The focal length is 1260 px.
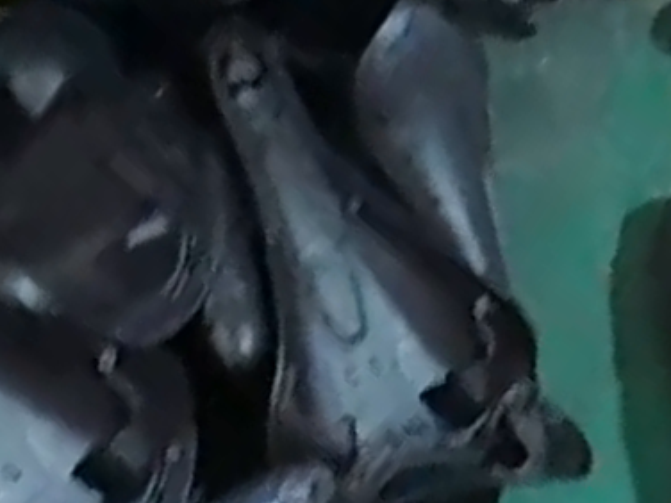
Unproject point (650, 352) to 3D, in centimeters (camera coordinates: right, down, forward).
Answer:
(16.6, 5.3, 68.1)

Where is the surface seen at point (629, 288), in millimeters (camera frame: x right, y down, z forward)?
(157, 20, 688)

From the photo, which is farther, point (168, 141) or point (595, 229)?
point (595, 229)

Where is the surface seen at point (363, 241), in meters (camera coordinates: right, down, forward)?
(0.014, -0.005, 0.647)

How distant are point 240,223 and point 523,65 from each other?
300 mm

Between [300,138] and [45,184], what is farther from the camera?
[300,138]

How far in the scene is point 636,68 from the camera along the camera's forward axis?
854 millimetres

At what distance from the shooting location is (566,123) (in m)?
0.820

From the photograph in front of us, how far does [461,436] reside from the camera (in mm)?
630

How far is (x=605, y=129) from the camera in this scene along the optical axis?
822mm

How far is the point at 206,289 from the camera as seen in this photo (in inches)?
22.76

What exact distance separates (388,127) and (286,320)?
5.59 inches

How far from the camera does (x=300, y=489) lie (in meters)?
0.564

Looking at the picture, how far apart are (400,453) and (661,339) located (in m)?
0.159

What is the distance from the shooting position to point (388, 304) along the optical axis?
63.9 centimetres

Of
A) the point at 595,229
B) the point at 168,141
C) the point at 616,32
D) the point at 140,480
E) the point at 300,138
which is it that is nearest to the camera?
the point at 140,480

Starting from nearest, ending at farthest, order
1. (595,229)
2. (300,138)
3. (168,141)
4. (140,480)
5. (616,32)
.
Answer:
(140,480) < (168,141) < (300,138) < (595,229) < (616,32)

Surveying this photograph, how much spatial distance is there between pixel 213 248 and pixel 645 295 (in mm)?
243

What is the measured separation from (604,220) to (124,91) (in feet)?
1.080

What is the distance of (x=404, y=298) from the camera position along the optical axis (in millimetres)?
640

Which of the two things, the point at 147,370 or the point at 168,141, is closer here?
the point at 147,370

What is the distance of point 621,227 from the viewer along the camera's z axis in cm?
78.1

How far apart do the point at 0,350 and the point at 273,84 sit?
220 mm
